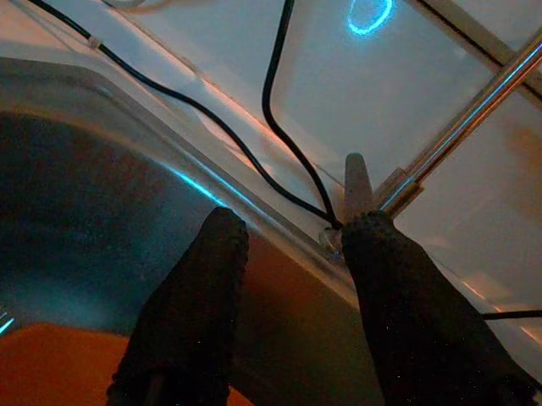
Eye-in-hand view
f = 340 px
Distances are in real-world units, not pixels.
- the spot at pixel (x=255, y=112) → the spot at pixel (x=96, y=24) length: 17.5 centimeters
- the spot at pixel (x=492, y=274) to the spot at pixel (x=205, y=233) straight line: 32.6 centimeters
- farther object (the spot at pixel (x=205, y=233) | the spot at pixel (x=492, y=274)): the spot at pixel (x=492, y=274)
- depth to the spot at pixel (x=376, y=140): 30.2 centimeters
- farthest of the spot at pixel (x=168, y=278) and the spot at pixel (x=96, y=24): the spot at pixel (x=96, y=24)
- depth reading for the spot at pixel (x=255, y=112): 32.3 centimeters
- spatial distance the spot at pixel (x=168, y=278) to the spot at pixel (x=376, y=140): 26.8 centimeters
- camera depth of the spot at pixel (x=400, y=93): 28.7 centimeters
